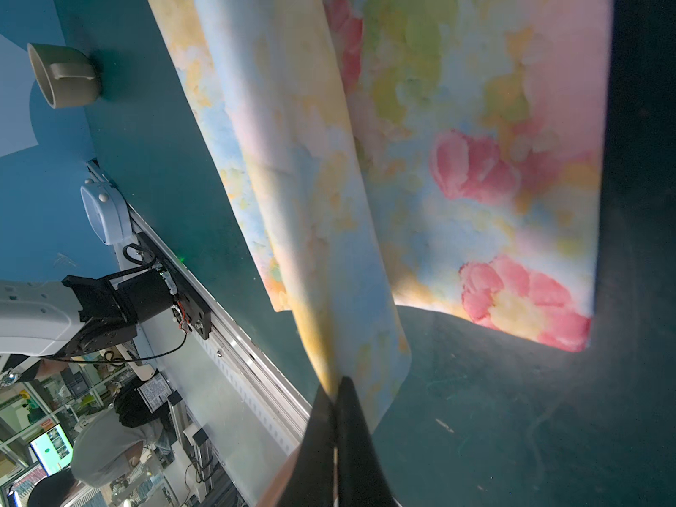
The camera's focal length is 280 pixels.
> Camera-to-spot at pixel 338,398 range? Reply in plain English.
Depth: 85 millimetres.
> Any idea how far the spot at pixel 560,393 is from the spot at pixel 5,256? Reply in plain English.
Straight line: 821 millimetres.
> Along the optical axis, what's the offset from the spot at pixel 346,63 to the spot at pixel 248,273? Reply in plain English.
146 millimetres farther.
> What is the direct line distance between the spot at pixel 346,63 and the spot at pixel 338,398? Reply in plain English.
The distance is about 139 millimetres.
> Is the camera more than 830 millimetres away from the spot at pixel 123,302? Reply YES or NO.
NO.
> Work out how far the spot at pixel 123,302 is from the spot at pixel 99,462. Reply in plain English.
2526 millimetres or so.
